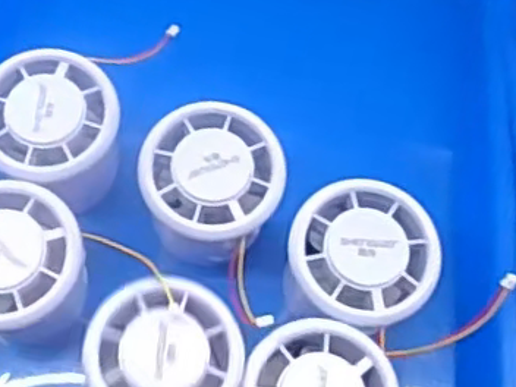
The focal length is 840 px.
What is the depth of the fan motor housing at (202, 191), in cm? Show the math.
Edge pixels: (206, 101), (206, 262)
Actual size ≈ 6.7 cm
Size in the image = 262 − 101 = 161 px
Distance from the camera = focal length × actual size ÷ size in the image = 840 × 6.7 ÷ 161 = 35.0 cm
